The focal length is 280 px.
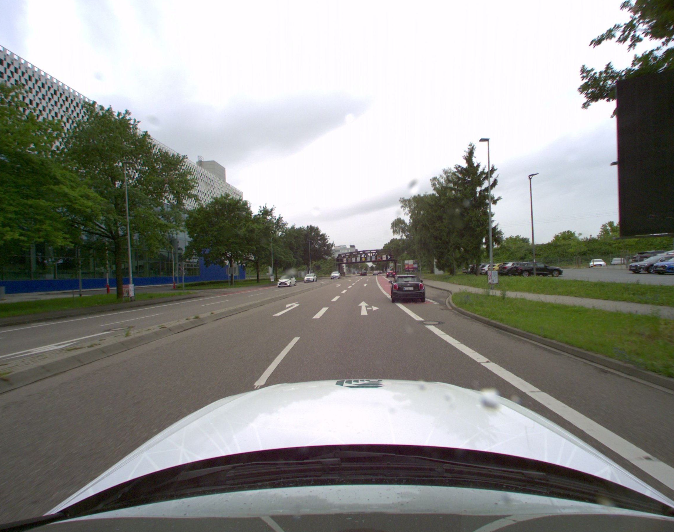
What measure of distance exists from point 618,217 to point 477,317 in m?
4.79

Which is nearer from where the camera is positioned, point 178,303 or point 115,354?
point 115,354

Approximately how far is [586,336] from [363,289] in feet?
62.6

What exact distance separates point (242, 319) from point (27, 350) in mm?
4816

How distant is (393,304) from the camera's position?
1306cm

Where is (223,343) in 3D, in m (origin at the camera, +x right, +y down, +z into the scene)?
(-2.49, 1.70, 6.48)

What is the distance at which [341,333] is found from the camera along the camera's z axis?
712 cm

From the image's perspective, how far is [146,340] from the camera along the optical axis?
22.4ft

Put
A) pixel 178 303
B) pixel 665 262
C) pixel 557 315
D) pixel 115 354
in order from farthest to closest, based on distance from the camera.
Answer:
1. pixel 665 262
2. pixel 178 303
3. pixel 557 315
4. pixel 115 354

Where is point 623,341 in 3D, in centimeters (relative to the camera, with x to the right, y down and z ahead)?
(513, 134, 473)

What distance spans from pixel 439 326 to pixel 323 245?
73445mm

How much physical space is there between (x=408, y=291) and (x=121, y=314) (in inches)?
558

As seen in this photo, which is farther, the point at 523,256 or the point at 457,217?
the point at 523,256

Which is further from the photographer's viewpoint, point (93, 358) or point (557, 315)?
point (557, 315)

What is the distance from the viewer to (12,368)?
4451 mm

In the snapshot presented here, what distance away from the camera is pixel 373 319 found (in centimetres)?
901

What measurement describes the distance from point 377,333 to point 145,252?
1000 inches

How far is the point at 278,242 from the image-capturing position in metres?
56.5

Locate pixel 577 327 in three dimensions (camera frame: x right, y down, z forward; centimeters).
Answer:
(539, 135, 598)

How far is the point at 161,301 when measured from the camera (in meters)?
21.5

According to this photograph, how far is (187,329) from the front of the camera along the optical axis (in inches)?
327

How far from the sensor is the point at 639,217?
15.1ft

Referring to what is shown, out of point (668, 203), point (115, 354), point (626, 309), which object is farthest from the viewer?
point (626, 309)
